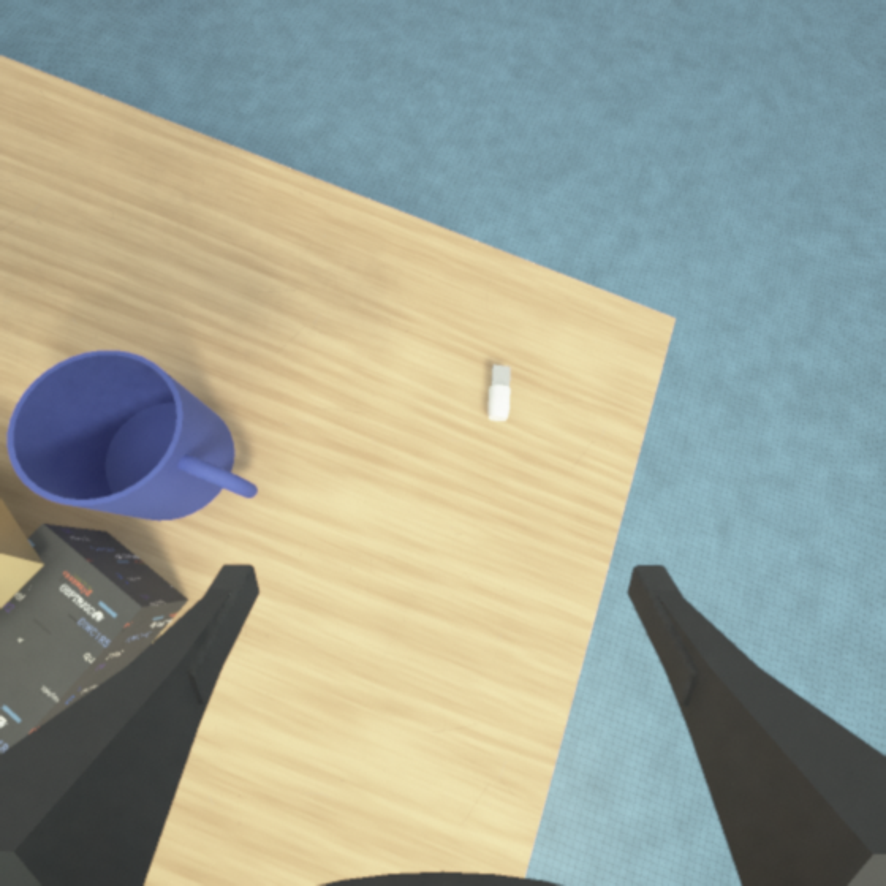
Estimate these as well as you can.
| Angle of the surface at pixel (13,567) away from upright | 23° |
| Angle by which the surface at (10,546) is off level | 90° |
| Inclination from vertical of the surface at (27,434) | 0° |
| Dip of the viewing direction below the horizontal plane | 74° |
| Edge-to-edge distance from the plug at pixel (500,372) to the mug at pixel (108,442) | 17.1 cm |
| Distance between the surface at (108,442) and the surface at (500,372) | 28.7 cm |
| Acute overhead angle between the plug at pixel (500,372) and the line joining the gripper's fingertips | 85° |
